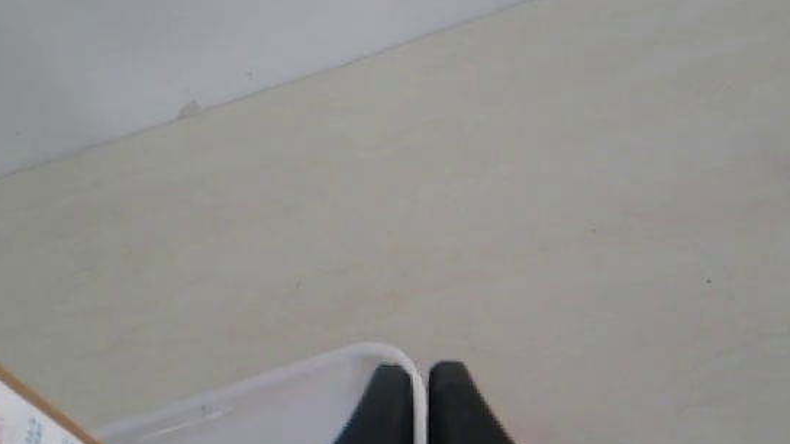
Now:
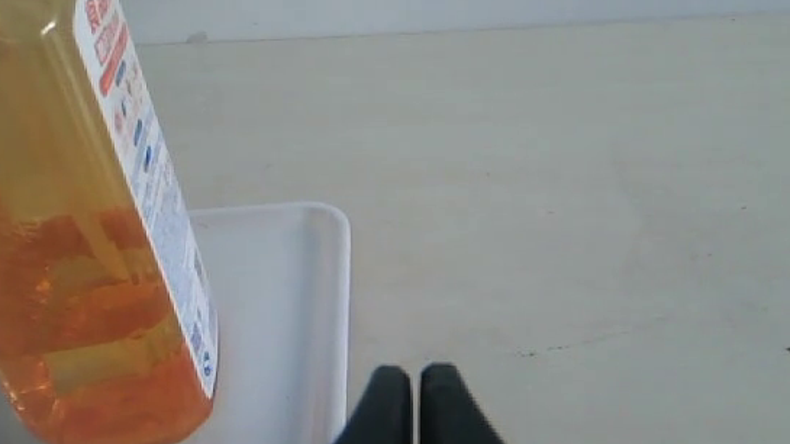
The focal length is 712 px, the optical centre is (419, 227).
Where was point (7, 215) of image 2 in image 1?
out of view
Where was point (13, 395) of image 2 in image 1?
out of view
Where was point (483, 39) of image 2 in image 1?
[533, 16]
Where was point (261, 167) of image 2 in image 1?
[294, 292]
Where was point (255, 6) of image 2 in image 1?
[247, 58]
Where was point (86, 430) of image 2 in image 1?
out of view
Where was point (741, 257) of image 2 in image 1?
out of view
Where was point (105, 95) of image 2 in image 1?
out of view
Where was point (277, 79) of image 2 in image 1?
[293, 146]
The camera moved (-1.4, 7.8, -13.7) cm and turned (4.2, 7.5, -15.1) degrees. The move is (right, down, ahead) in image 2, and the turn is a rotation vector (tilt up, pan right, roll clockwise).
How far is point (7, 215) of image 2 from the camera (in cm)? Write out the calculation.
In image 1: out of view, so can't triangulate
Depth by eye: about 22.8 cm
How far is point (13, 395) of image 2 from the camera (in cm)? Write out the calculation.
In image 1: out of view, so can't triangulate
Depth by eye: about 27.9 cm
